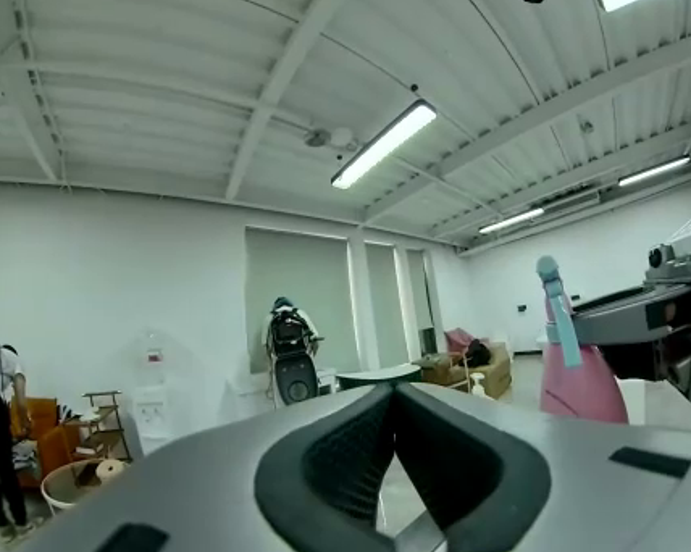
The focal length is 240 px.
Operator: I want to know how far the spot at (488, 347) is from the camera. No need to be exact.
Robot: 2.9 m from the camera.
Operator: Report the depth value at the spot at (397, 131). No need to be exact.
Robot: 1.5 m or so.
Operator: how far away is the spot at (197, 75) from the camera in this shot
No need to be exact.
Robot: Depth: 1.2 m.
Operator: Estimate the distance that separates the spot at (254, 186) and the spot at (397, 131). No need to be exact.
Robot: I get 1.8 m.
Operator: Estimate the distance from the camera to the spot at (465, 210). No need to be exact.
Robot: About 3.7 m from the camera.
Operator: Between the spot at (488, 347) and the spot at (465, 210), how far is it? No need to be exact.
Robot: I'd say 2.3 m.
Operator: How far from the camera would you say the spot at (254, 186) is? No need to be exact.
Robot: Somewhere near 2.7 m.
